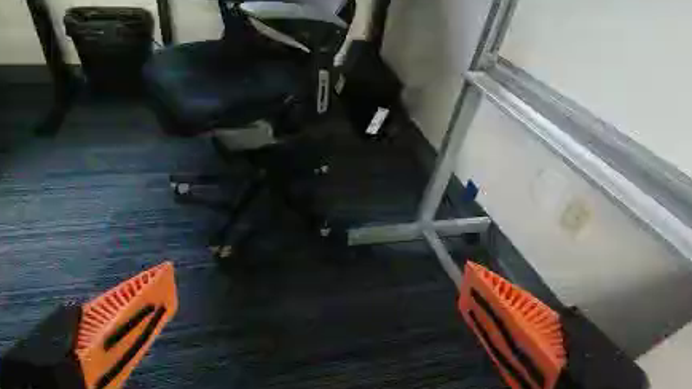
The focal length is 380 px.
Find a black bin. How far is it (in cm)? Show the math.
Location: (110, 50)
Edge pixels: (108, 7), (108, 96)
Size in the image = 96 - 7 = 89 px
Physical size ≈ 44.9 cm
Distance from the camera = focal length × physical size / size in the image = 380 × 44.9 / 89 = 191.7 cm
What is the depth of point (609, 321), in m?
0.97
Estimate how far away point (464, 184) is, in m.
1.56
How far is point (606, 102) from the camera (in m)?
0.66
